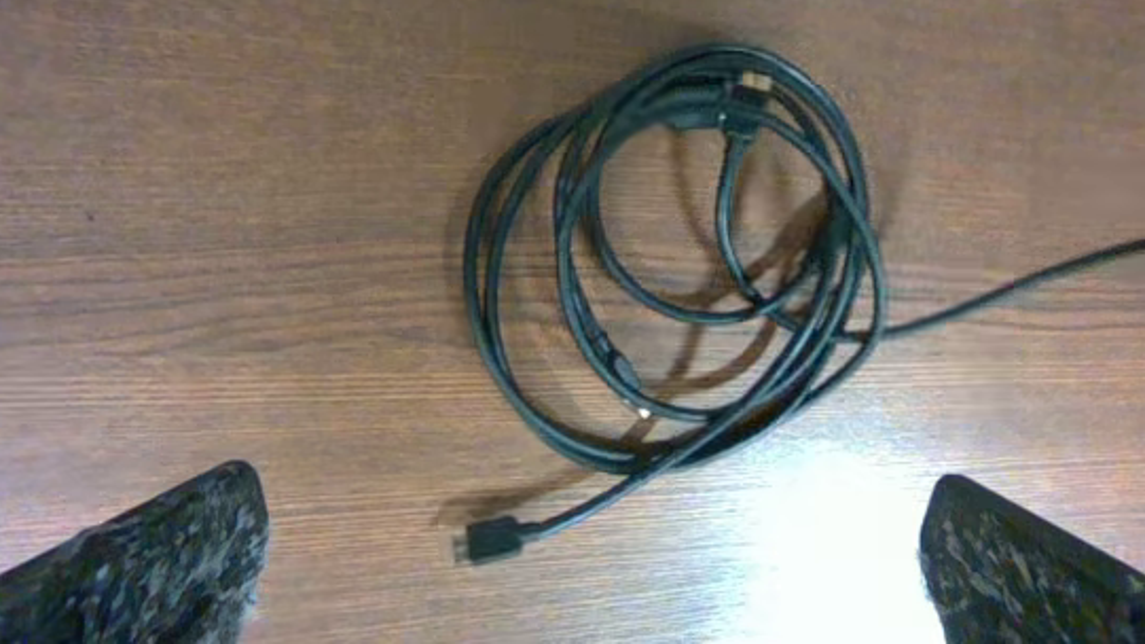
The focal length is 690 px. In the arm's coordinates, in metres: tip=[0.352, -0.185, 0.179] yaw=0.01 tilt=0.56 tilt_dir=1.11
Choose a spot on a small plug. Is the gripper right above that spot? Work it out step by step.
Small plug: at (485, 539)
Spot straight below the gripper: (479, 362)
Offset right in the image ≈ 0.004 m
Offset up in the image ≈ -0.072 m
Image right, in the arm's axes = (cos(yaw), sin(yaw)) = (cos(0.01), sin(0.01)) = (1.000, 0.010)
Image up, in the arm's axes = (-sin(yaw), cos(yaw)) = (-0.010, 1.000)
Move = offset right × image right + offset up × image up = 0.004 × (1.000, 0.010) + (-0.072) × (-0.010, 1.000) = (0.005, -0.072) m
Target = tip + move = (0.352, -0.185) + (0.005, -0.072) = (0.357, -0.257) m
Distance to move = √(0.005² + (-0.072)²) = 0.072 m
Lined up (within 0.02 m)? 0.072 ≥ 0.02, so no
